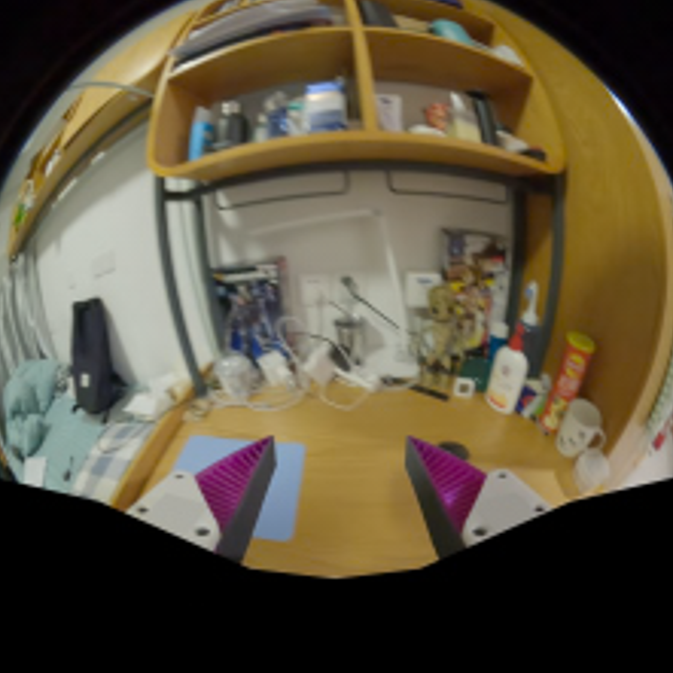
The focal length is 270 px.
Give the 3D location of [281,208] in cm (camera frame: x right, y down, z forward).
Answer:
(-14.3, -33.5, 63.1)

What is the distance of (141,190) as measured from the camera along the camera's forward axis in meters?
0.579

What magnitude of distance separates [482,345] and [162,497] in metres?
0.795

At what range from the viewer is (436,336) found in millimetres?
631

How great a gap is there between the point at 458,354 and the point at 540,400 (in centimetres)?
27.8

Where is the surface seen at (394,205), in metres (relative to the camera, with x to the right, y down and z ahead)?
(0.148, -0.334, 0.612)

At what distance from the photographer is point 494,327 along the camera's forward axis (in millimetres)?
616

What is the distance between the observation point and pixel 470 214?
0.600 meters

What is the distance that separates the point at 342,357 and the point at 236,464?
52.0 centimetres

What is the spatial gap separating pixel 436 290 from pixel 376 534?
0.530m

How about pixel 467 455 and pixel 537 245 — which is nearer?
pixel 467 455

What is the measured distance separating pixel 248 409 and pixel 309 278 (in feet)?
1.232

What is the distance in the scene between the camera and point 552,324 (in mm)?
492

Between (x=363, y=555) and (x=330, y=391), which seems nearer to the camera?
(x=363, y=555)

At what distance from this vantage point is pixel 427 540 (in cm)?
28.6

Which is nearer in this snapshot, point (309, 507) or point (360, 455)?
point (309, 507)

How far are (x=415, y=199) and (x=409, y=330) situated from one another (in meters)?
0.364

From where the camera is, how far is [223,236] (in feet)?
2.192

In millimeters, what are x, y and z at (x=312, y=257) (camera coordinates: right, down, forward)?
(-65, -211, 686)

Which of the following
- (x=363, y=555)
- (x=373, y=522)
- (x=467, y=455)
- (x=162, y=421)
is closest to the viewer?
(x=363, y=555)

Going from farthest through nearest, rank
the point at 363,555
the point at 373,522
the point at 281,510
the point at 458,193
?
the point at 458,193
the point at 281,510
the point at 373,522
the point at 363,555

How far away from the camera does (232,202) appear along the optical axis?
622mm

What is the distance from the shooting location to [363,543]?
301mm
